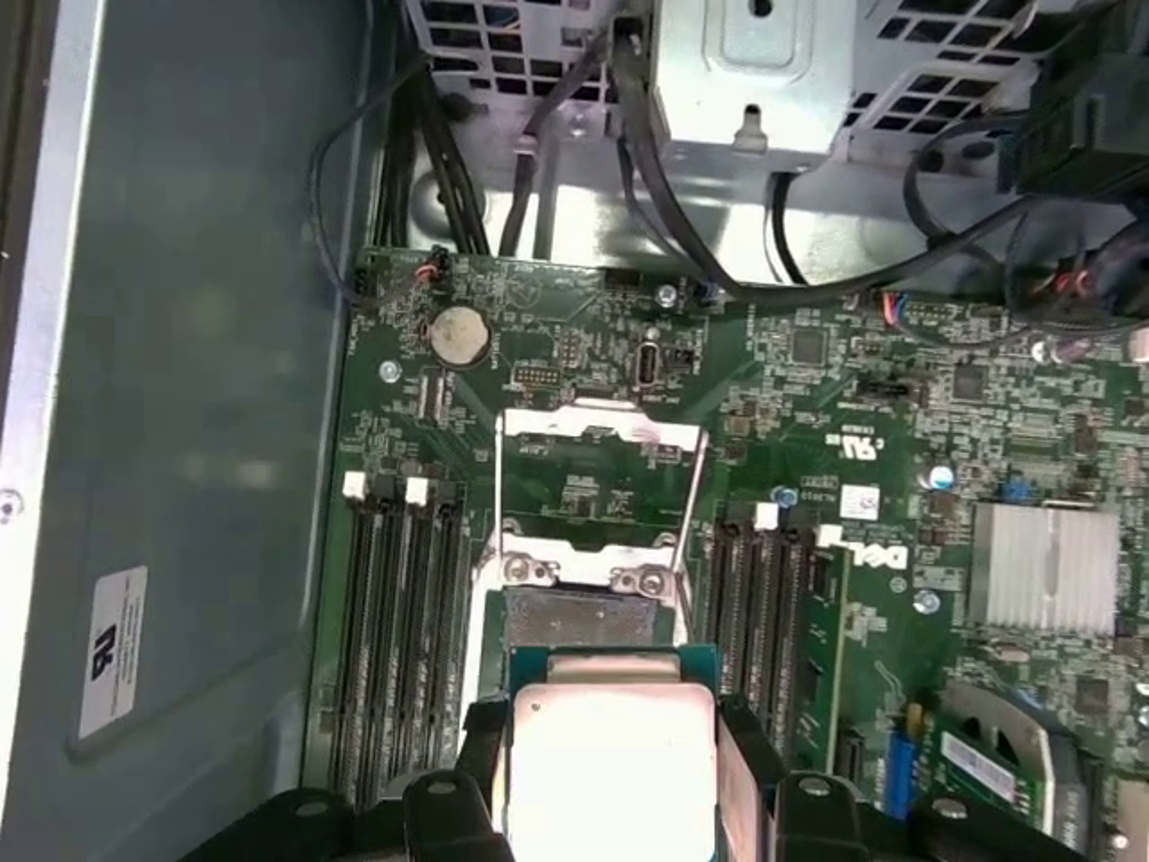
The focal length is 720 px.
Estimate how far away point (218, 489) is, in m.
0.17
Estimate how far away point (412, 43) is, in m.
0.24
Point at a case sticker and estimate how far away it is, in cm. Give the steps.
Pixel: (110, 652)
Endpoints: (105, 727), (121, 572)
Span in pixels = sqrt((121 - 105)**2 + (727 - 572)**2) = 156 px
Real span ~ 3.0 cm
Distance = focal length * real span / span in pixels = 720 * 3.0 / 156 = 13.8 cm
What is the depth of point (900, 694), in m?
0.25
